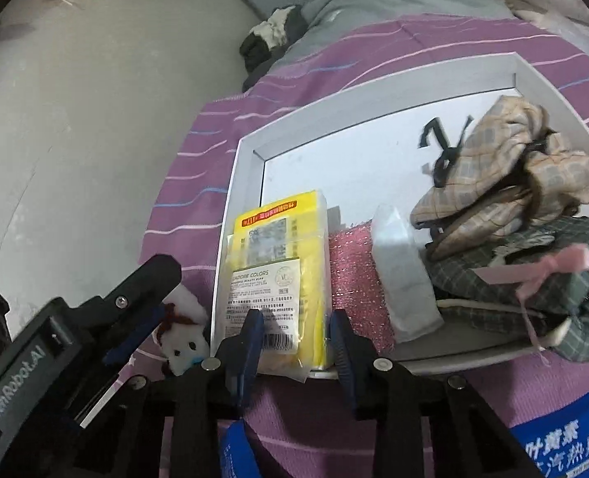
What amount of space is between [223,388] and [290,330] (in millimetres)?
48

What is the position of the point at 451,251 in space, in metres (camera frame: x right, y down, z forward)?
(0.074, 0.005, 0.103)

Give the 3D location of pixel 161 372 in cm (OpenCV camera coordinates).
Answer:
(-11.0, 10.8, 16.6)

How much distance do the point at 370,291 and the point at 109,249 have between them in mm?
387

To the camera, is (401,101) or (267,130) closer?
(401,101)

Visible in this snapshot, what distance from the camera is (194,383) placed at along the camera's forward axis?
0.212 feet

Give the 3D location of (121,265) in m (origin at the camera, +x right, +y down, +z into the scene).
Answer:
(-0.280, 0.040, 0.337)

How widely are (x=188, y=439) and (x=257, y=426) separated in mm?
100

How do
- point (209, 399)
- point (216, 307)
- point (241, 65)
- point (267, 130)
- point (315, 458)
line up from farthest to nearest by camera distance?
1. point (241, 65)
2. point (267, 130)
3. point (216, 307)
4. point (315, 458)
5. point (209, 399)

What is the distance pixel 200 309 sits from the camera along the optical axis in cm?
16.6

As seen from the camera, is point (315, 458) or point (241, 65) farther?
point (241, 65)

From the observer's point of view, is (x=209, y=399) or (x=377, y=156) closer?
(x=209, y=399)

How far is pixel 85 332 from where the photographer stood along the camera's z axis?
2.44 inches

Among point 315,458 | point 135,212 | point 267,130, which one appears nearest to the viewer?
point 315,458

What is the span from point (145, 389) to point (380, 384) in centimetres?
7.4

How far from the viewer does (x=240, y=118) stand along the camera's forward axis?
0.249 metres

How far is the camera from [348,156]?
0.610 ft

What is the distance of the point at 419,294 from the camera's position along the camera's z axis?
108mm

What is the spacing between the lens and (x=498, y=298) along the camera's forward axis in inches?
2.71

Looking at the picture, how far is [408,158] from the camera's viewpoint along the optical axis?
15.7cm

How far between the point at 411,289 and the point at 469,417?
0.236 feet

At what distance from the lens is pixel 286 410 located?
11.9cm
